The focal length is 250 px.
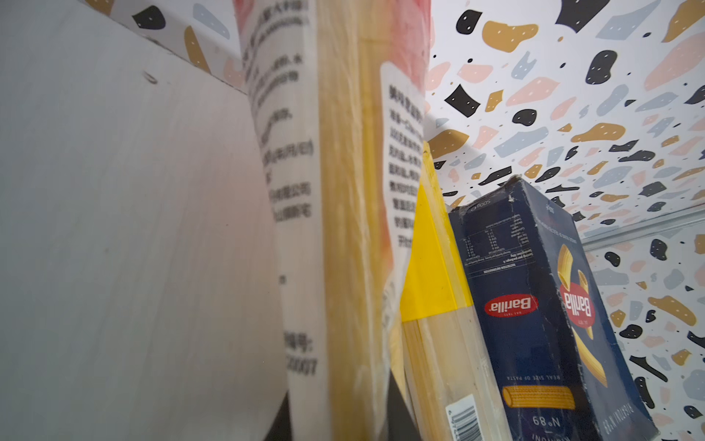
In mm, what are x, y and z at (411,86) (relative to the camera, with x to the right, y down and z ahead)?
(18, -39, 71)

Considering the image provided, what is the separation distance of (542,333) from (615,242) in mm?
738

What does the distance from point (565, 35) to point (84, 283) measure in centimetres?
41.7

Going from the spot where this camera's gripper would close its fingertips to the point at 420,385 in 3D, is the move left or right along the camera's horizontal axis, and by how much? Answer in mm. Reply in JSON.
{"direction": "right", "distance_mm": 43}

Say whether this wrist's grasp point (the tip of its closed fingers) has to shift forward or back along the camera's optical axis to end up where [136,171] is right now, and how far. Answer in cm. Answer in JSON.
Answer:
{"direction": "forward", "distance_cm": 1.8}

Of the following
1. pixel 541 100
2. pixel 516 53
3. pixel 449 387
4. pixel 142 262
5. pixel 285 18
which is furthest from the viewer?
pixel 541 100

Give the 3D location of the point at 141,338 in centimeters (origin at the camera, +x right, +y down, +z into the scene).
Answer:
(-7.9, 3.8, 9.5)

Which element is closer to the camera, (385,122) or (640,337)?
(385,122)

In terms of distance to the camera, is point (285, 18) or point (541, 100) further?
point (541, 100)

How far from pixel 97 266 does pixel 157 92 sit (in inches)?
3.41

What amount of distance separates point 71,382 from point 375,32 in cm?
13.5

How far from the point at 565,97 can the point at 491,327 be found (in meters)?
0.309

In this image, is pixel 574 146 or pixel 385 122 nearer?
pixel 385 122

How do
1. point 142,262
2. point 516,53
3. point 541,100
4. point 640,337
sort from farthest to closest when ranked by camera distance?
point 640,337 → point 541,100 → point 516,53 → point 142,262

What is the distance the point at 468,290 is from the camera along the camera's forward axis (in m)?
0.184

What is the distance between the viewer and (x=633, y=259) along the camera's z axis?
62.9cm

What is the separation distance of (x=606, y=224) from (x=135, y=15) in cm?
92.9

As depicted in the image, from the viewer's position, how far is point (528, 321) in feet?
0.599

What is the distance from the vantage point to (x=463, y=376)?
0.496 feet

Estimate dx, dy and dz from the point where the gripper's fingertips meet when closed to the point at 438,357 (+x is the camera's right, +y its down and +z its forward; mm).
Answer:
(55, 19, 53)

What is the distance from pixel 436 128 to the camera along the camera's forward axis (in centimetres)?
35.6

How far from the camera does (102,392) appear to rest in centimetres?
8.4

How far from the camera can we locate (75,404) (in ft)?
0.259

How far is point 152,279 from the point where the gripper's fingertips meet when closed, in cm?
8.7

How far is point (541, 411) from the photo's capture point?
0.168m

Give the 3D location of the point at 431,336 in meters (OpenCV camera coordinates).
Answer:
(0.051, 0.059, 0.150)

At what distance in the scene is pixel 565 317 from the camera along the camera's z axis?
16.6 cm
